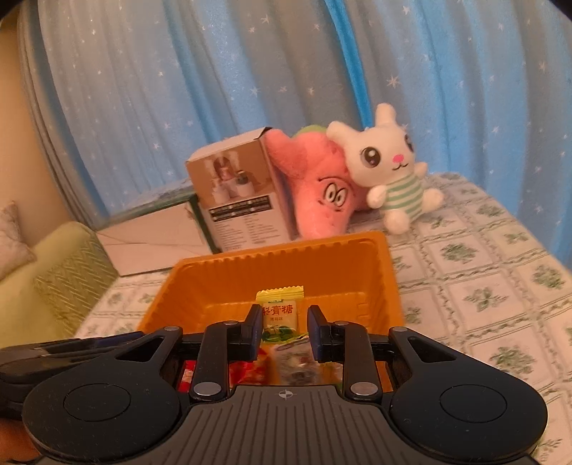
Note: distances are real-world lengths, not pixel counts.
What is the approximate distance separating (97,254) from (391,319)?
4.213 ft

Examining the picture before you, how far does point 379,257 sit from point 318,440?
0.22 m

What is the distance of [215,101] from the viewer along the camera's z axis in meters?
0.67

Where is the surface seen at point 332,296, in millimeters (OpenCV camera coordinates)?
(56, 58, 313)

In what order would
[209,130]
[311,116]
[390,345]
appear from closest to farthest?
[390,345]
[311,116]
[209,130]

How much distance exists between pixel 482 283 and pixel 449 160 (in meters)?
0.40

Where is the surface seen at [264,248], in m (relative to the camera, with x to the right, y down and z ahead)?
(-0.025, 0.001, 0.318)

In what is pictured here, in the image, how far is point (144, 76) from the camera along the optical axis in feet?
2.04

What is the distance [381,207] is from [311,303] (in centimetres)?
18.0

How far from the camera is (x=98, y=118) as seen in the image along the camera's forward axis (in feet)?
2.70

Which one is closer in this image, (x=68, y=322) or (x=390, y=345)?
(x=390, y=345)

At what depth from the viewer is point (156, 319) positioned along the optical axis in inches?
11.16

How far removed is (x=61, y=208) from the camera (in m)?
1.18

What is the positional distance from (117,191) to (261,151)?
987 millimetres

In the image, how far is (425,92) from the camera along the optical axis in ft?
1.42

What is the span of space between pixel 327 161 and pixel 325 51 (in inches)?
10.54

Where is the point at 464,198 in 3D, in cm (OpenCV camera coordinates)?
(32.8, -8.9, 40.4)

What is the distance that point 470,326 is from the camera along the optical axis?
0.715ft

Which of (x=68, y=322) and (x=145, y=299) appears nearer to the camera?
(x=145, y=299)

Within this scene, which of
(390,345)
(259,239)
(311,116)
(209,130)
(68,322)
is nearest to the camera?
(390,345)

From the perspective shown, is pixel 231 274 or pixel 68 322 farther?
pixel 68 322

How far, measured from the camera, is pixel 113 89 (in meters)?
0.70

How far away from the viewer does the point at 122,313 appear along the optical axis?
415 mm
